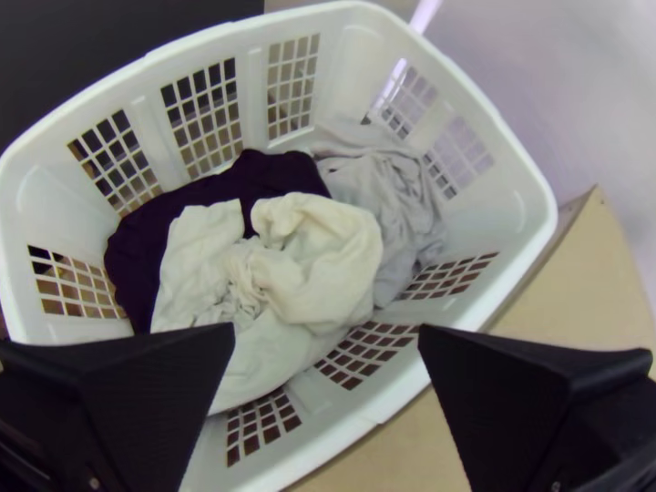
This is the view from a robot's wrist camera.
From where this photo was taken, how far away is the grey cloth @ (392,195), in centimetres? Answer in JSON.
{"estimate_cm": 41.2}

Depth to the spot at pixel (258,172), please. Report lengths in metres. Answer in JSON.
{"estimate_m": 0.471}

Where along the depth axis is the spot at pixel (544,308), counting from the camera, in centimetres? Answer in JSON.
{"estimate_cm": 25.7}

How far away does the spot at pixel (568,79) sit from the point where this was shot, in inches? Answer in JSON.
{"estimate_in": 13.2}

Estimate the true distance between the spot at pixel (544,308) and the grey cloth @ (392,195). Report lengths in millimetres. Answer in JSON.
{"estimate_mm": 241}

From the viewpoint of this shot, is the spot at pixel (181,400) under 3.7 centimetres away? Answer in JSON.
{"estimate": false}

